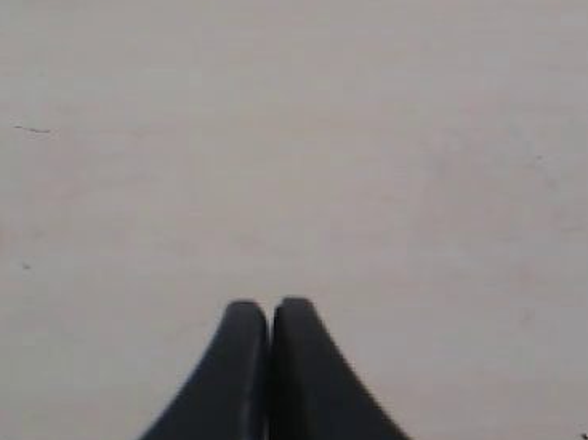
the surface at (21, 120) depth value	45.2 centimeters
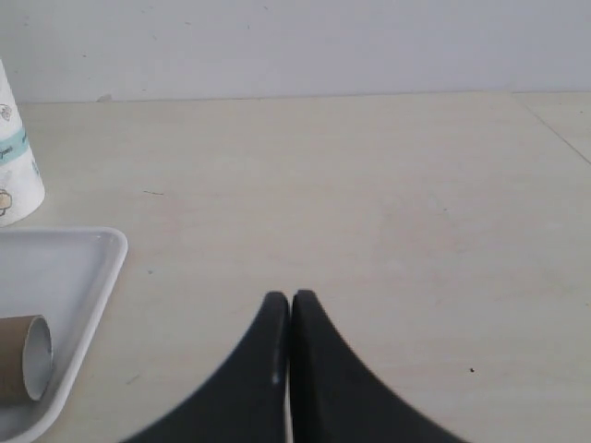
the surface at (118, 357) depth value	29.7 centimeters
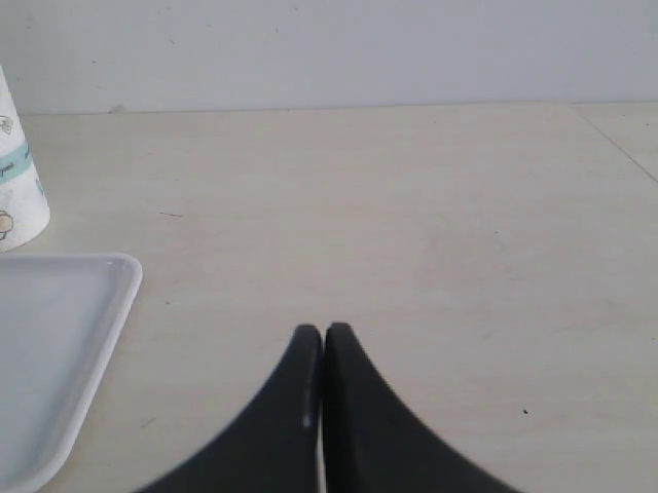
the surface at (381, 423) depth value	7.6 centimeters
